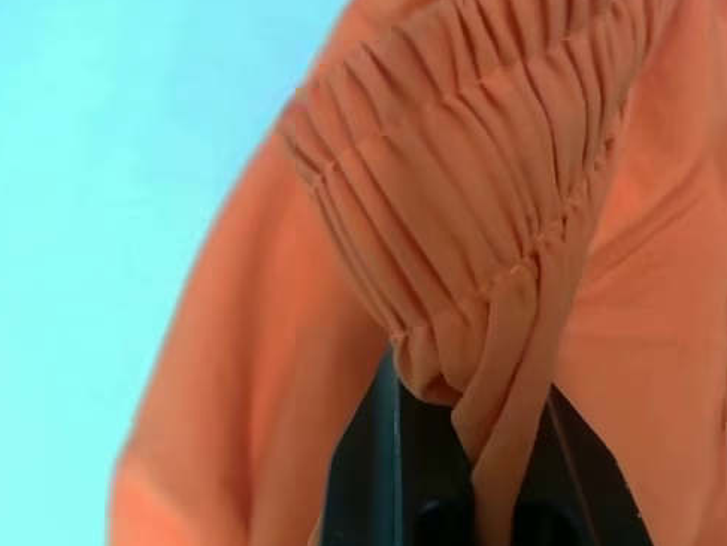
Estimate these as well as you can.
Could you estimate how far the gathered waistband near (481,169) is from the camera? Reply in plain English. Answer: Estimated at 6.2 cm.
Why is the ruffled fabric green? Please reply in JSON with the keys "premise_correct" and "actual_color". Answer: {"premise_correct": false, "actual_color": "orange"}
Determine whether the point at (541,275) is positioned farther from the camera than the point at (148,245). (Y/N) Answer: N
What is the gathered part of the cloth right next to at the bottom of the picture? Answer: It is next to the dark gripper fingers.
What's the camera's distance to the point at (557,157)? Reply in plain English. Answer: Approximately 6.4 cm.
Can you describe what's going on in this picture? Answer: A close-up view shows orange fabric with a gathered, elastic-looking band bunched up toward the camera. Dark gripper fingers at the bottom edge appear to be holding part of the cloth. Behind it all is a plain, bright light-blue surface.
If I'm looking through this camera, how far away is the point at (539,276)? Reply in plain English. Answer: It's about 6.1 cm away.
